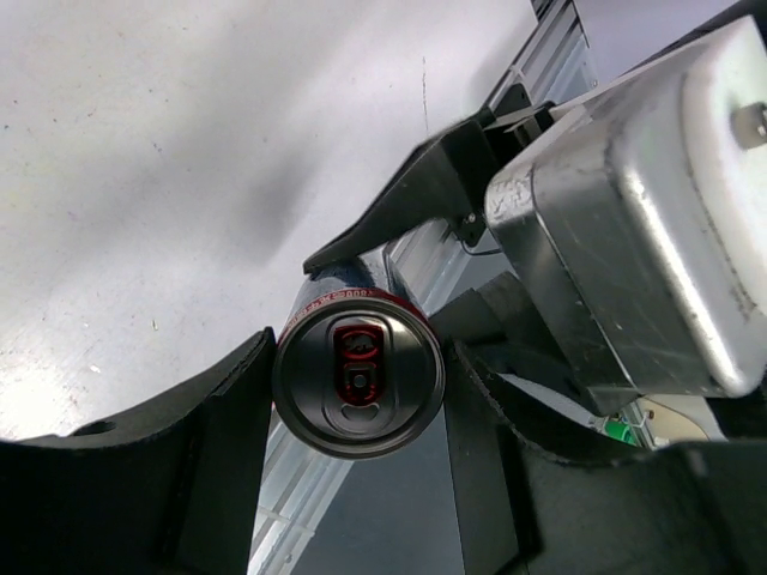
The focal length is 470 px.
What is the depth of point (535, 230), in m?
0.068
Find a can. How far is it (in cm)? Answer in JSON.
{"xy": [357, 377], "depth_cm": 13.8}
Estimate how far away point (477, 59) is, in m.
0.487
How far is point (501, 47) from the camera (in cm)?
51.4
